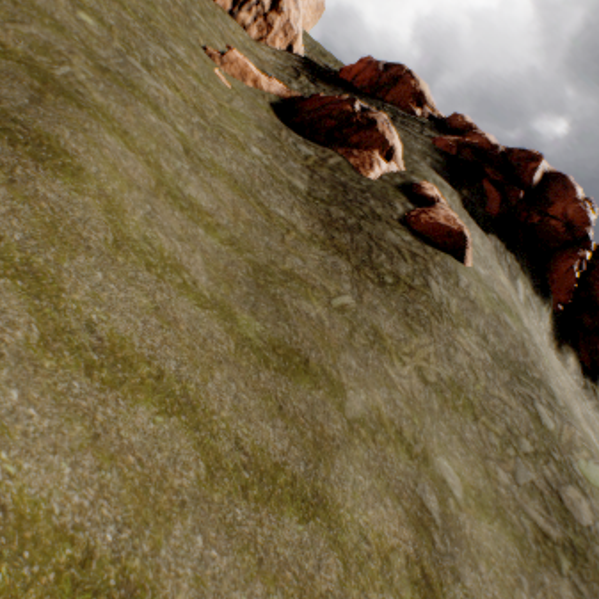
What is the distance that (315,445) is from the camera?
1092cm

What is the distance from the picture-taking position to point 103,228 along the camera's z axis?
1003 centimetres

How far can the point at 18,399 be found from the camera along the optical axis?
6526mm

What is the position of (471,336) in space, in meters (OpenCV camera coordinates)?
(5.88, 1.25, 19.30)

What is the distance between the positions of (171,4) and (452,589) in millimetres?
24958

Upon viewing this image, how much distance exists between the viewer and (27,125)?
33.3 feet

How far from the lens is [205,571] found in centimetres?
732

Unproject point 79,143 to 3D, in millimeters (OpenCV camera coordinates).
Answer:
(-4271, -3053, 11044)

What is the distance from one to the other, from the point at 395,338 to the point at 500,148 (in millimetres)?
19589

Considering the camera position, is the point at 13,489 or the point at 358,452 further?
the point at 358,452

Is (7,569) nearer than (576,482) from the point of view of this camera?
Yes

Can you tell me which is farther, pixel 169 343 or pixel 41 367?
pixel 169 343

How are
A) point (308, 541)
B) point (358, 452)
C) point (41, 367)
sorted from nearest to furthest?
point (41, 367) < point (308, 541) < point (358, 452)

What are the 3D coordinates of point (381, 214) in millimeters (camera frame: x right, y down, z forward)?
(3125, -3250, 21466)

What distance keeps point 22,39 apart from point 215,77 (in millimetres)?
11190

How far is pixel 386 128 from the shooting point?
26.4 metres

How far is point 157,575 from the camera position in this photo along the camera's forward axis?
22.1 ft

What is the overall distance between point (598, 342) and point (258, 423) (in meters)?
30.9

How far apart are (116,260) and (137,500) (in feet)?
14.2

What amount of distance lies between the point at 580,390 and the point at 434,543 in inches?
858

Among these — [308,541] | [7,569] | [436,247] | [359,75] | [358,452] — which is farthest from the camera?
[359,75]

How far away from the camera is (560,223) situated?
97.7 ft

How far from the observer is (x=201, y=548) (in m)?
7.49
